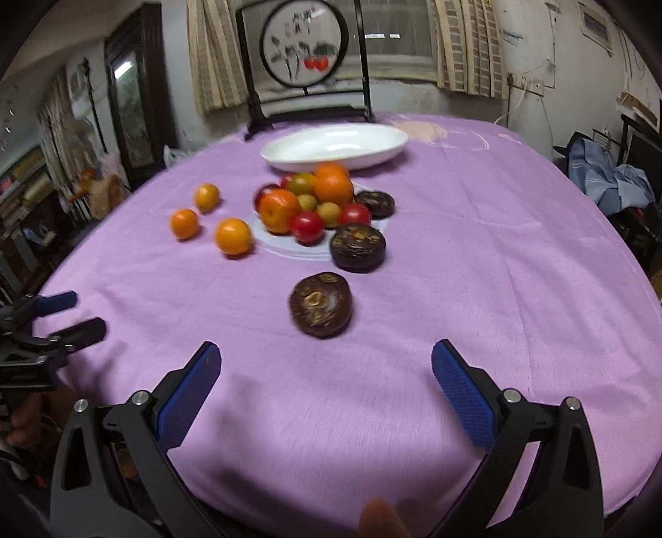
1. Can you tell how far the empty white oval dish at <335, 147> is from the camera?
Approx. 45 cm.
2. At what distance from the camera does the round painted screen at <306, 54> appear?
Approx. 49 cm.
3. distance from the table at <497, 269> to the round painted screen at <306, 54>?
Approx. 68 cm.
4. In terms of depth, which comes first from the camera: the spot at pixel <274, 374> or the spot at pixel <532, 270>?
The spot at pixel <274, 374>.
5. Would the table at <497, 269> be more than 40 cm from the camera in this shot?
No.
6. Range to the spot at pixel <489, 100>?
Approx. 85 cm.
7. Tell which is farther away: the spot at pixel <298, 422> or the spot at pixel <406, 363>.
The spot at pixel <406, 363>.
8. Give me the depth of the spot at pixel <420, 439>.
Approx. 9 cm.
